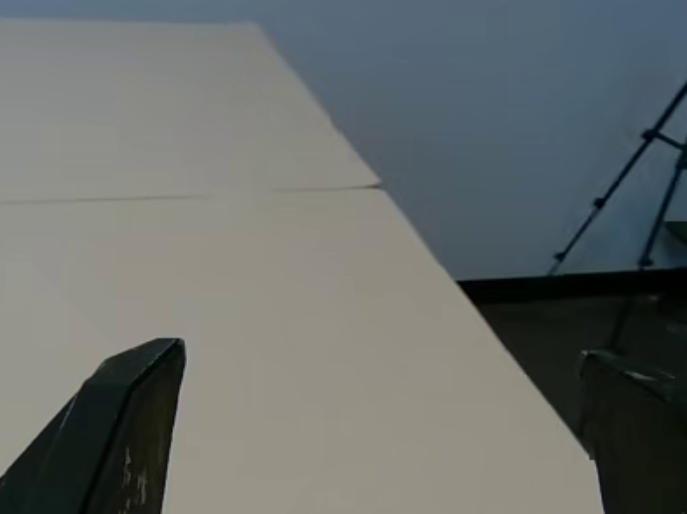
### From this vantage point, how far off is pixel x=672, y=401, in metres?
I'd say 0.094m.

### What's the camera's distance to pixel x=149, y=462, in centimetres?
Close to 10.3cm.

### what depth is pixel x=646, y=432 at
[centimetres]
9.7cm, roughly.

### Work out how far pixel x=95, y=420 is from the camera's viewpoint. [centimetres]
About 9.2cm.

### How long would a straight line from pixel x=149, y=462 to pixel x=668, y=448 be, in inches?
About 3.0in, straight-line.

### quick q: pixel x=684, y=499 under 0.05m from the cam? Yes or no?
no

